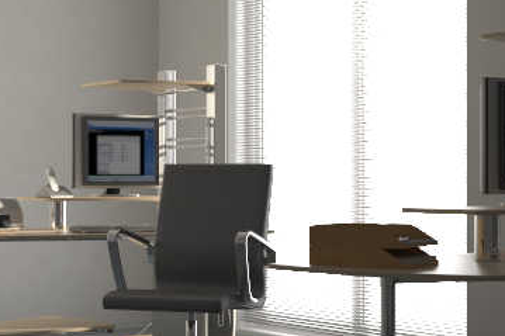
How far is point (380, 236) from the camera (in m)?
3.627
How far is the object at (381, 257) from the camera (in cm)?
365.7
